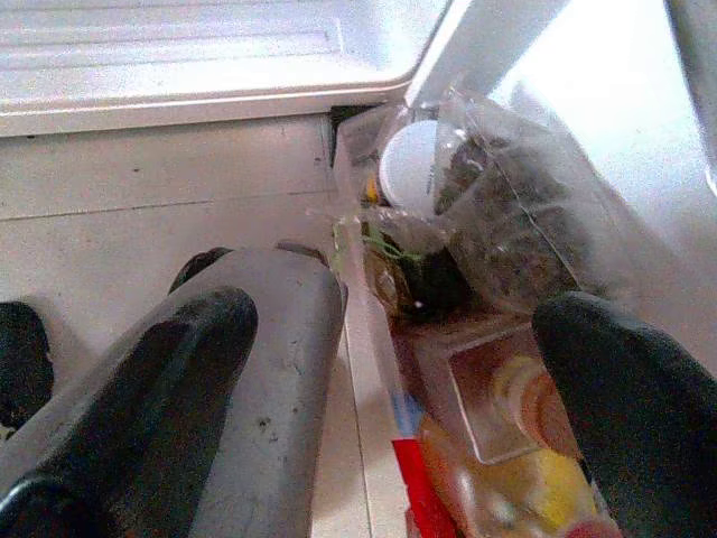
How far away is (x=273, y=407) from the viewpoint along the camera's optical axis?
11.3 cm

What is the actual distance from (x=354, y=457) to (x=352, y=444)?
1.7 centimetres

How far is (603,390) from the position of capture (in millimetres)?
80

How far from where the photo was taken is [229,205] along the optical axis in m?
0.528

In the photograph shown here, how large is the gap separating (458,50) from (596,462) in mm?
233

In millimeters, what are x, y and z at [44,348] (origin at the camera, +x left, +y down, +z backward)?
(350, 95, -500)

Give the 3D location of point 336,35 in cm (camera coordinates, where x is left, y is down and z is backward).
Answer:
(2.0, -20.5, -40.8)

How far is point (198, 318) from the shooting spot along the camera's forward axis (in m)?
0.080

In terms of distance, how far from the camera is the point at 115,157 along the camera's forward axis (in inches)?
19.95

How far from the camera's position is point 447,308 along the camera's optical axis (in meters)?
0.309

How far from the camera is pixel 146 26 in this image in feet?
1.276

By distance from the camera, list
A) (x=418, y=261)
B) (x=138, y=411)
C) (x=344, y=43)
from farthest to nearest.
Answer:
(x=344, y=43)
(x=418, y=261)
(x=138, y=411)

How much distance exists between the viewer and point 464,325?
0.874 ft

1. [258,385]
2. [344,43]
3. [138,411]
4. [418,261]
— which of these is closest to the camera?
[138,411]

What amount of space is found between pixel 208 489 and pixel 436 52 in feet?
0.810

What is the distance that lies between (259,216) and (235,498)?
0.463 m

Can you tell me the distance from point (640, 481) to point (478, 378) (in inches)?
6.64

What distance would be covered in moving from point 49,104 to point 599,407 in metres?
0.514

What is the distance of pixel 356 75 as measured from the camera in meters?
0.431

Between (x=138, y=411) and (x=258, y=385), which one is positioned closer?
(x=138, y=411)

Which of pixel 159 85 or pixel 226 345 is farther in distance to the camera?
pixel 159 85

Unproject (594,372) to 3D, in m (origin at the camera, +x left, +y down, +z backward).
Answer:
(-0.043, 0.020, -0.082)

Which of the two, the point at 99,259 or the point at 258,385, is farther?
the point at 99,259
